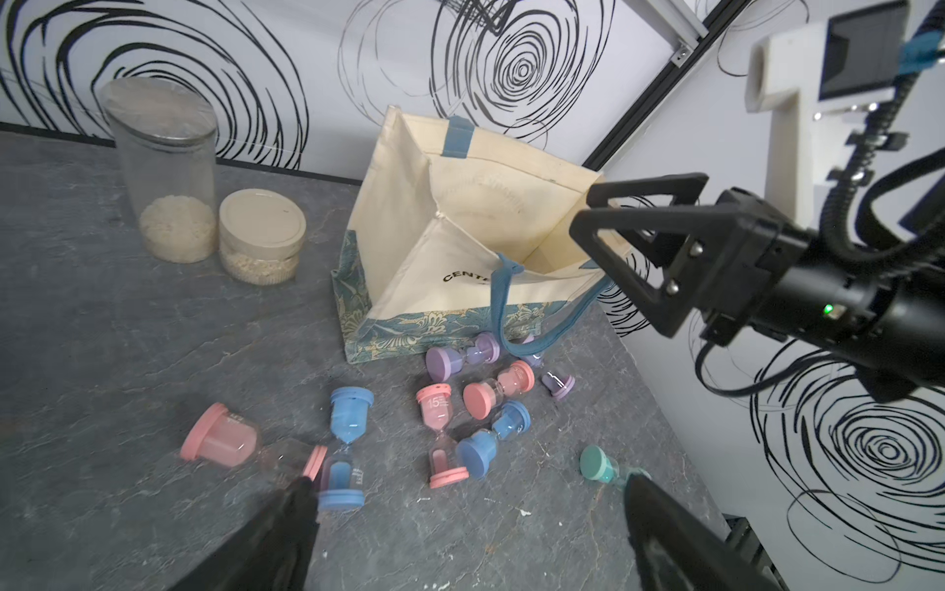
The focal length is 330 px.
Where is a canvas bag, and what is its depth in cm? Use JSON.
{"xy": [464, 195], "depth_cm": 43.0}
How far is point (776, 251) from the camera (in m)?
0.15
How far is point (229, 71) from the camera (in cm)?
41.2
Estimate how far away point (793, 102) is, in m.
0.16
